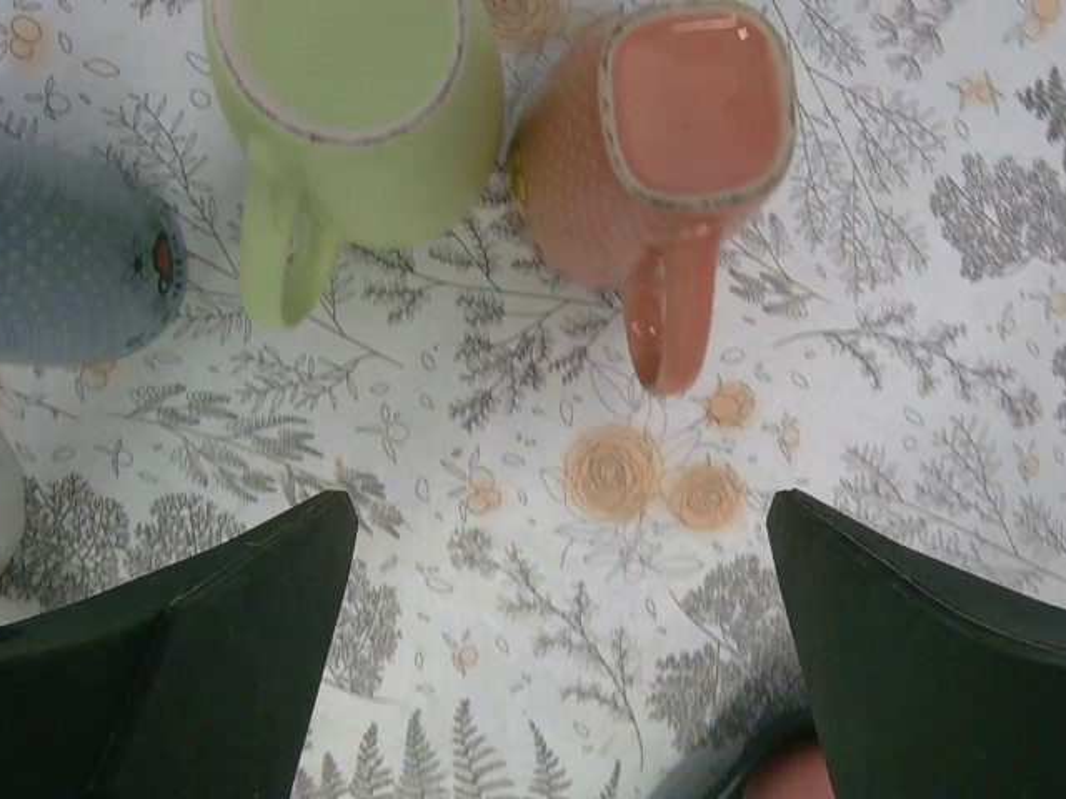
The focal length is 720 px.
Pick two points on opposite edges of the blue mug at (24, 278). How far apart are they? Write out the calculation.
Real size ~ 6.0 cm
Edges: (22, 363), (28, 144)
Size in the image = sqrt((28 - 22)**2 + (363 - 144)**2) = 219 px
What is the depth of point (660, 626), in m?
0.30
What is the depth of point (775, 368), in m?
0.29
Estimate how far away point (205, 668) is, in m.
0.09
